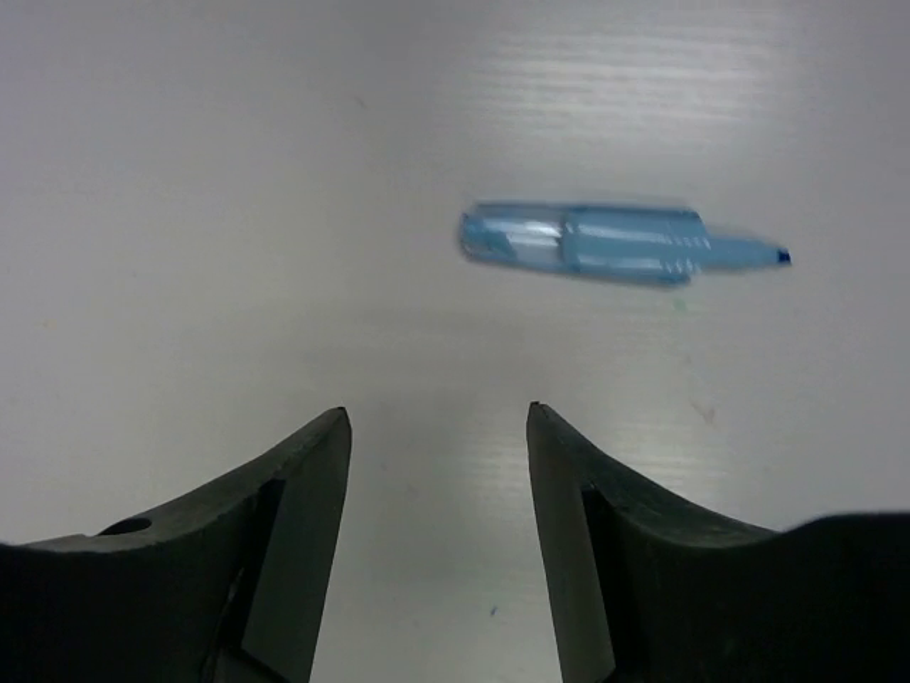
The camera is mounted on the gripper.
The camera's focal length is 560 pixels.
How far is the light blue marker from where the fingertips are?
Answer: Approx. 4 inches
